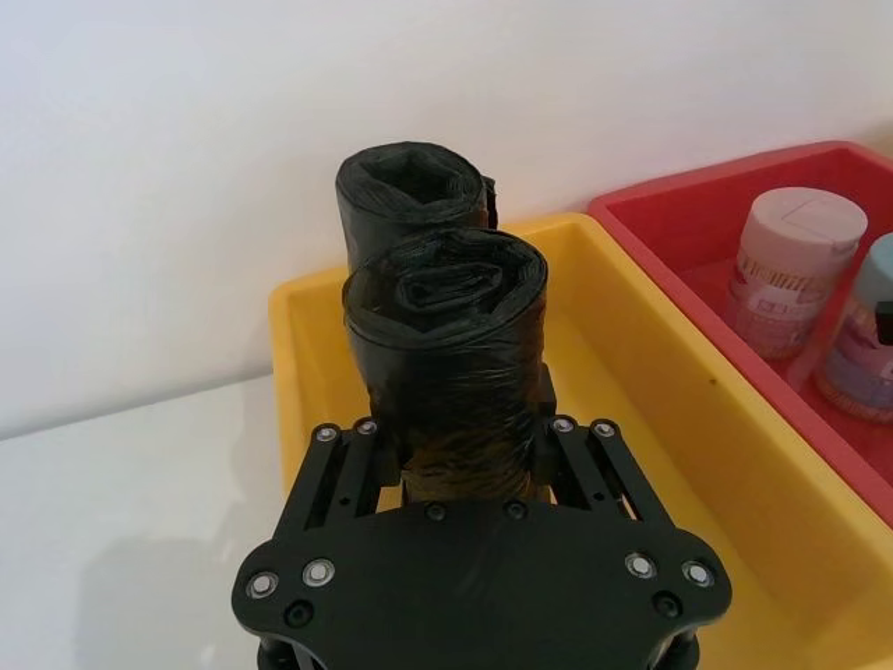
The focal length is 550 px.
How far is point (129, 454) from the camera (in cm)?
30.8
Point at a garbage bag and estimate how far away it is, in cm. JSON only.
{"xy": [443, 351], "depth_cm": 12.7}
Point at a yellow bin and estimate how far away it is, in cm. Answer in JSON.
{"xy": [300, 351], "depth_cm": 27.2}
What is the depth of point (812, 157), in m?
0.335
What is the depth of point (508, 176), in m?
0.294
